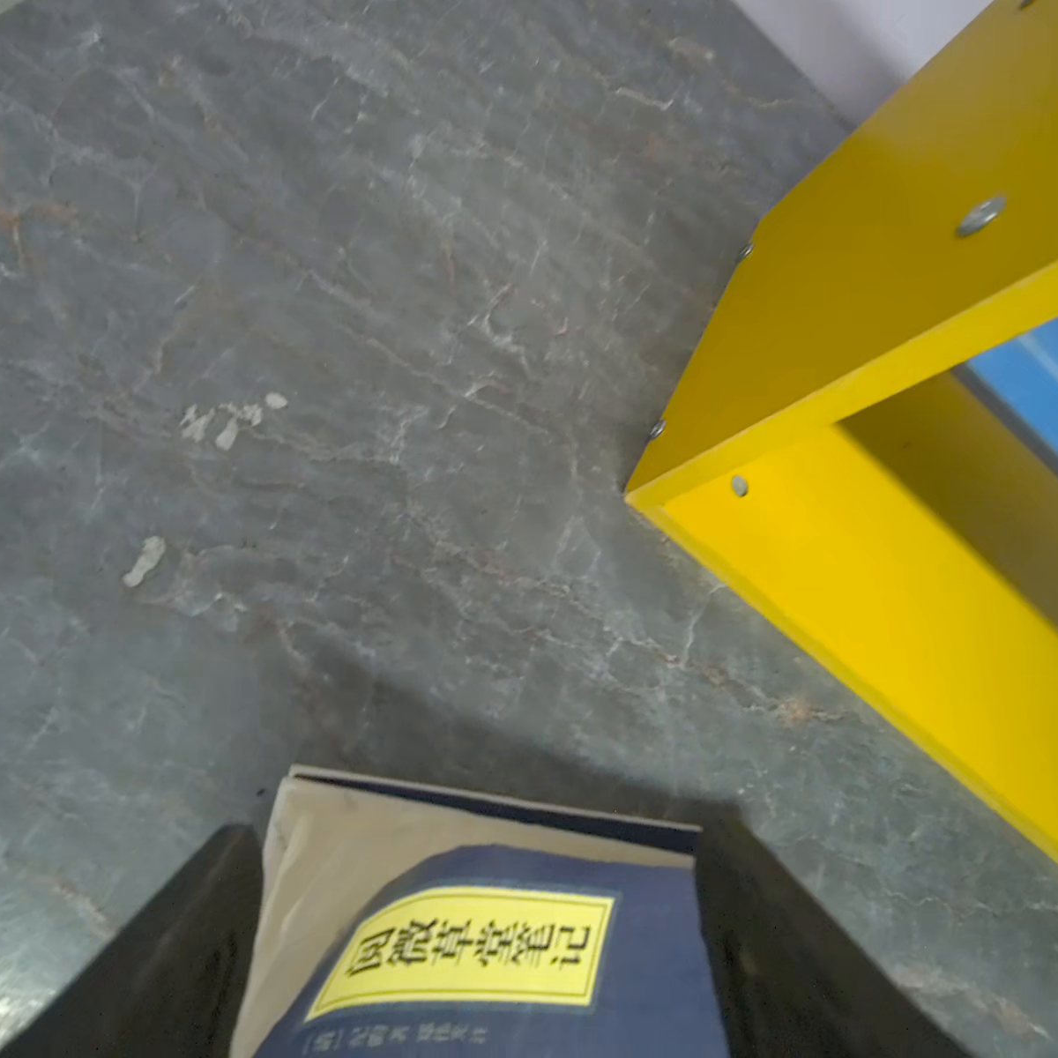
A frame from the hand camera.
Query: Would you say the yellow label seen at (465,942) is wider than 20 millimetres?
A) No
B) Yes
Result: B)
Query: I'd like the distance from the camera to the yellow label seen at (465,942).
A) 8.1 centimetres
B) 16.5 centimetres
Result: B)
